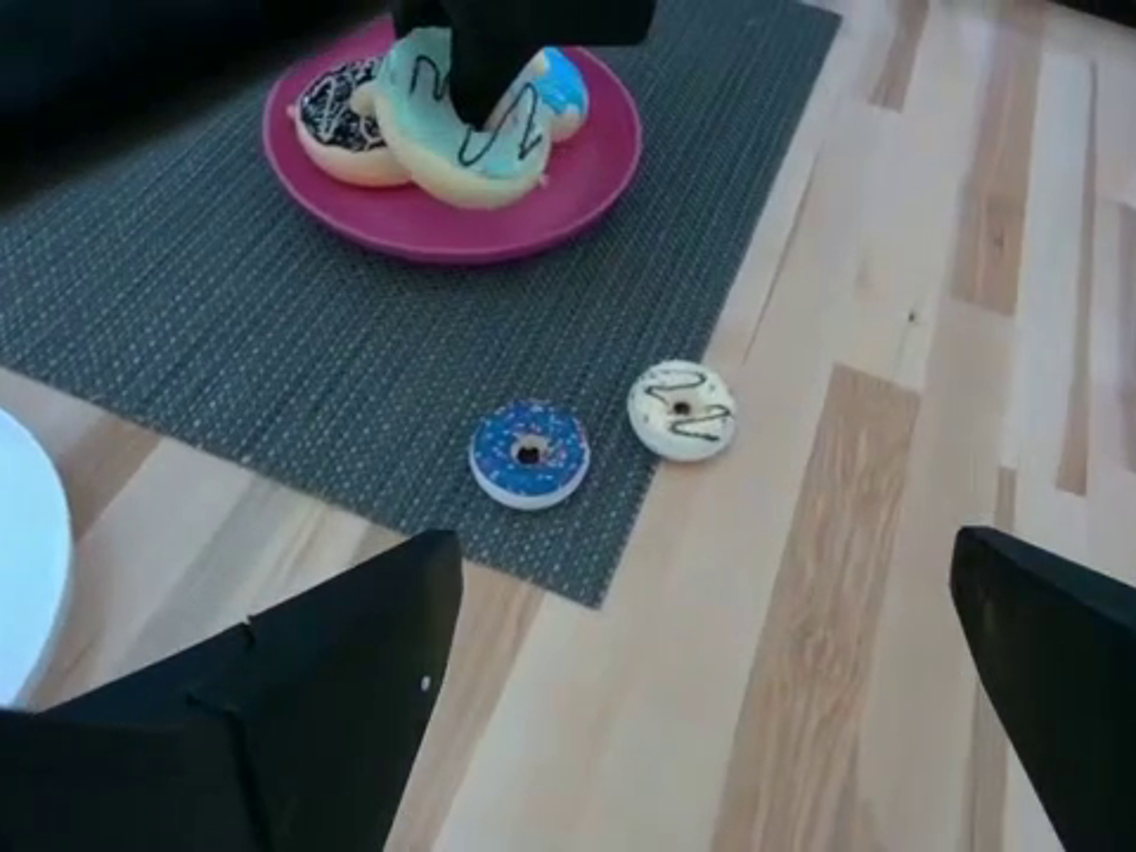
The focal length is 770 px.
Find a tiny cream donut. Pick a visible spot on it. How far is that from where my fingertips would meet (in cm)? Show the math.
Where the fingertips would meet: at (716, 568), depth ≈ 11.0 cm
Tiny cream donut: at (682, 422), depth ≈ 33.6 cm
Forward = object depth - fingertip depth = 33.6 - 11.0 = 22.6 cm
Right of the fingertips ≈ 0.7 cm
Down from the fingertips ≈ -2.4 cm
Total distance = √(forward² + right² + down²) = √(22.6² + 0.7² + (-2.4)²) = 22.7 cm
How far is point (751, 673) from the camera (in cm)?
30.1
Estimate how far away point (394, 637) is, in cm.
8.4
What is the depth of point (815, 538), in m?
0.336
